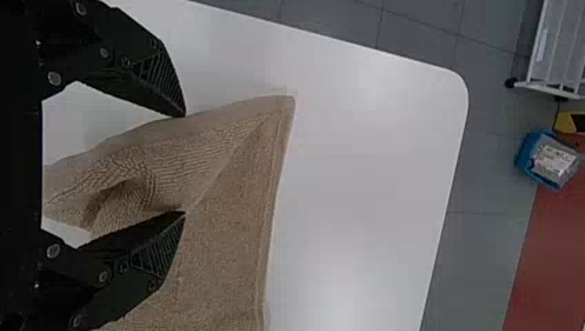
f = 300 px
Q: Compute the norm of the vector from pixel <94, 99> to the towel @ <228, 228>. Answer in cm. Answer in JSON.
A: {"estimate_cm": 14.2}
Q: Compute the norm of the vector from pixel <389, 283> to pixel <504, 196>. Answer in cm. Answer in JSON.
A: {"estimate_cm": 160.5}
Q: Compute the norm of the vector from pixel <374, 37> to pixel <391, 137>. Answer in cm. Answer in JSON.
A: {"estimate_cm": 101.8}
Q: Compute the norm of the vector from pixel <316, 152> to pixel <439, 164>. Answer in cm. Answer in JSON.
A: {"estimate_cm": 15.1}
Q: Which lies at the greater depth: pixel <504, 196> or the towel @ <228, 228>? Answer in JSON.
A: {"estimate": "pixel <504, 196>"}
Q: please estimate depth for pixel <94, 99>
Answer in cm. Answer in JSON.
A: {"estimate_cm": 21.7}
